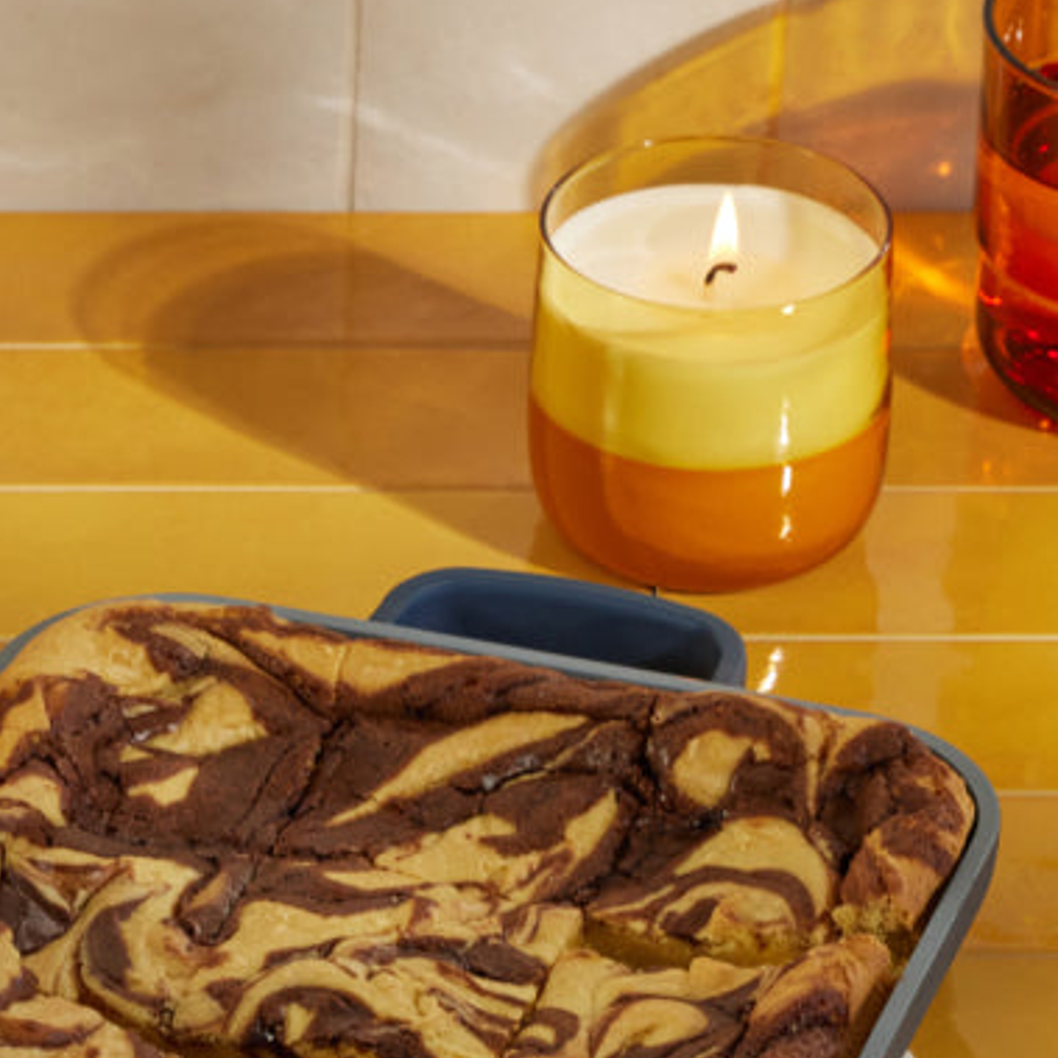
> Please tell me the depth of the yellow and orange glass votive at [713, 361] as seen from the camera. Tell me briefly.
Approximately 1.24 m.
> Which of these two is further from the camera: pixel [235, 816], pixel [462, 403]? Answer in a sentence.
I'd go with pixel [462, 403].
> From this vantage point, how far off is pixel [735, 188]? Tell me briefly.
About 1.29 m from the camera.
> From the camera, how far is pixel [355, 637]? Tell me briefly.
Maybe 1.20 m.
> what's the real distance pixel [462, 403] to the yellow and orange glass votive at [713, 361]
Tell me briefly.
Just about 0.16 m.
